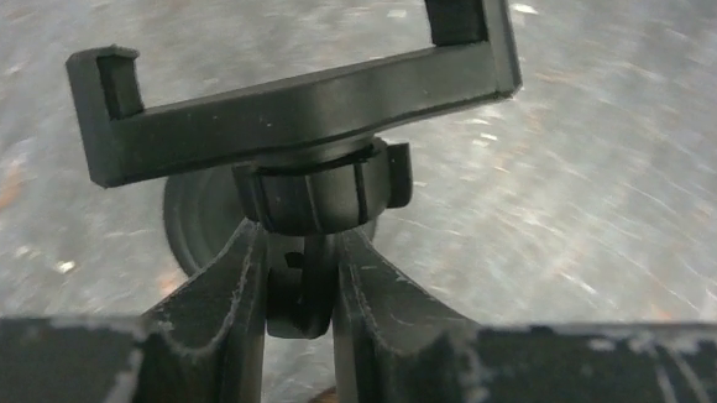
[request] Is the phone stand near (301, 108) positioned less than 13 cm from the arm's fingertips?
[reply] Yep
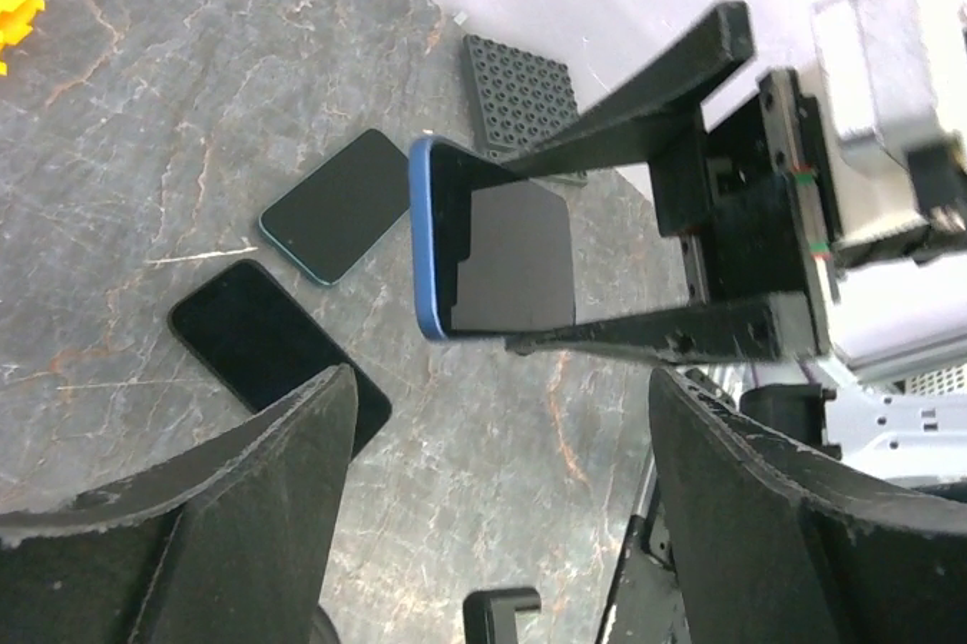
[request] Is the held phone positioned less than 6 cm from the arm's fingertips?
[reply] Nope
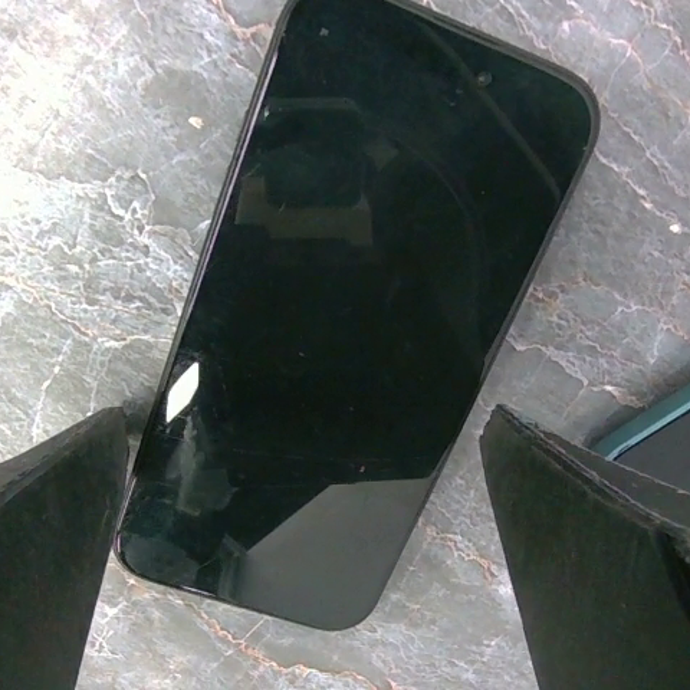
[request] Is the phone positioned less than 4 cm from the arm's fingertips?
[reply] Yep
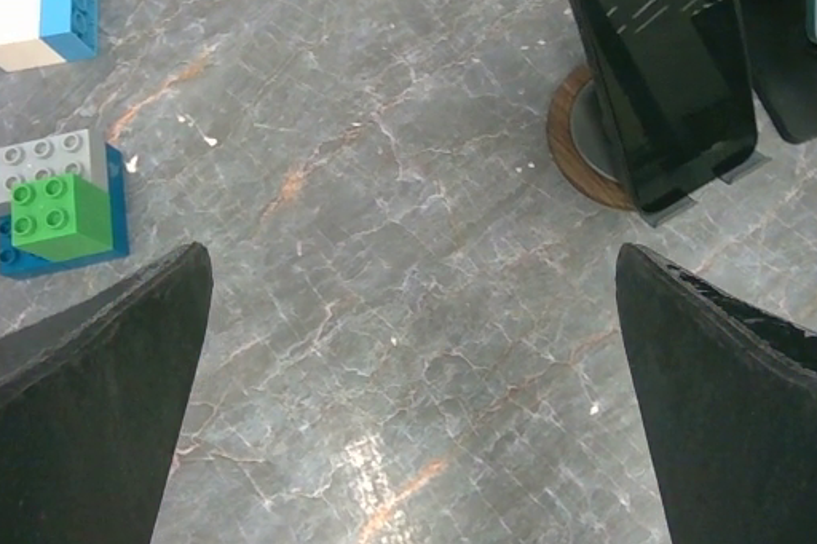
[request] Is the green brick near (61, 216) positioned less than 41 cm from the arm's fingertips?
[reply] Yep
